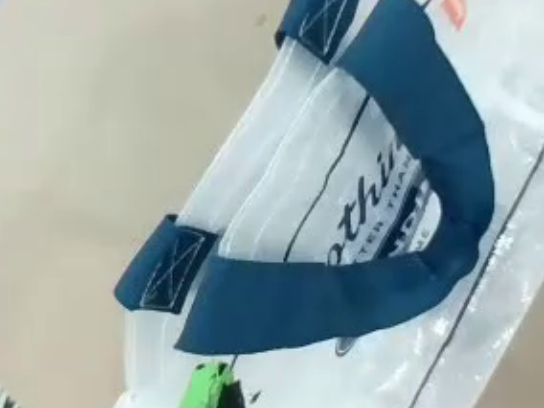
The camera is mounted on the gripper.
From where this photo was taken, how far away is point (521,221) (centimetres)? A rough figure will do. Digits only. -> 44
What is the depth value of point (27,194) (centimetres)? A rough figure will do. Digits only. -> 65
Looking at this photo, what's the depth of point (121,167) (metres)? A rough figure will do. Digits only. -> 0.61
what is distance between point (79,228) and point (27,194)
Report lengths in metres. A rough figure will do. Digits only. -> 0.08
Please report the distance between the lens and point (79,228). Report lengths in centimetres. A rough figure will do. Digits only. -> 61
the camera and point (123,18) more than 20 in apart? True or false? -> True
